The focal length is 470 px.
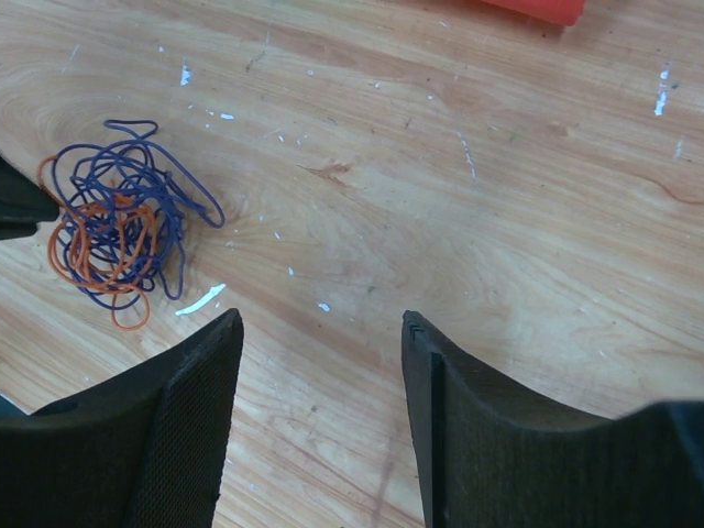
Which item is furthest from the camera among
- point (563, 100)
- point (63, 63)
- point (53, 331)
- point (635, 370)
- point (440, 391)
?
point (63, 63)

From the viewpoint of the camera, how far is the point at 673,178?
0.686 feet

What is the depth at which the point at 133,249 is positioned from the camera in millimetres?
250

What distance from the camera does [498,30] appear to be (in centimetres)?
23.8

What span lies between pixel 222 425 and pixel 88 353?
0.194 meters

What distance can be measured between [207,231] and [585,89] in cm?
20.6

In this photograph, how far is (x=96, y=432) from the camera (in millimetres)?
60

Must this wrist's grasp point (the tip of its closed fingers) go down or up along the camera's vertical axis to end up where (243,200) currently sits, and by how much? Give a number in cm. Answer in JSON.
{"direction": "up", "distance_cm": 5.4}

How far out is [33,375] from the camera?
28.1 centimetres

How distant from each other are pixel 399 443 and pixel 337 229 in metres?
0.109

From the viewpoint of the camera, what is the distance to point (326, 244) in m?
0.245

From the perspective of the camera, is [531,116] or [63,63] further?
[63,63]

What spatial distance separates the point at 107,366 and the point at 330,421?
0.137 m

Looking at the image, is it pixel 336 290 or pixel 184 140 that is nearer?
pixel 336 290

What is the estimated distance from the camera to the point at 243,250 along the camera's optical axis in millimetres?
257

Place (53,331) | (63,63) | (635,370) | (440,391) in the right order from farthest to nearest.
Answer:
(63,63) → (53,331) → (635,370) → (440,391)

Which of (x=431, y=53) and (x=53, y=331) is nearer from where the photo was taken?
(x=431, y=53)

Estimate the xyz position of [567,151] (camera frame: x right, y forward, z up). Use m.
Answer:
(0.101, 0.222, 0.053)

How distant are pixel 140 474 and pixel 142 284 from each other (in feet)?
0.672

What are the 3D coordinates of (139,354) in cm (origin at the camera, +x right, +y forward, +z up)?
(-12.1, 26.5, -5.1)

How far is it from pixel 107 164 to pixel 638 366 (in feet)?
0.995

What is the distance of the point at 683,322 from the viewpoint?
0.658 ft

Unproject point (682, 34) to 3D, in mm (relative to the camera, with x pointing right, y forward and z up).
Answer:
(151, 216, 105)

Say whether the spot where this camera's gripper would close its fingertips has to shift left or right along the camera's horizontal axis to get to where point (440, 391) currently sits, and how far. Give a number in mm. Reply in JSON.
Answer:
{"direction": "right", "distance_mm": 26}

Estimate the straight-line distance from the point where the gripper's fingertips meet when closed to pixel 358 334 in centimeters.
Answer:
8.8

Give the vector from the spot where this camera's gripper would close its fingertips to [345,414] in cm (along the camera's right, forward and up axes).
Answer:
(0.6, 8.2, -5.5)

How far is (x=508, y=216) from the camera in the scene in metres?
0.224
